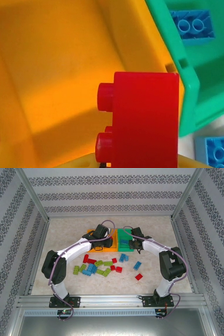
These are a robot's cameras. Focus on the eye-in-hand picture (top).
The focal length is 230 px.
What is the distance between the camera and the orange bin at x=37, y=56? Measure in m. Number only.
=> 0.214
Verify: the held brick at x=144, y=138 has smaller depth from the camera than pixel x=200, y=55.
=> yes
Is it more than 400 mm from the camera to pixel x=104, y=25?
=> no
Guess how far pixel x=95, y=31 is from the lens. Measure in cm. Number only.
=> 22.6
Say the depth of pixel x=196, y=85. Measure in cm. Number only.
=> 15.0
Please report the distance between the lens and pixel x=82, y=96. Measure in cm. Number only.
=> 21.5
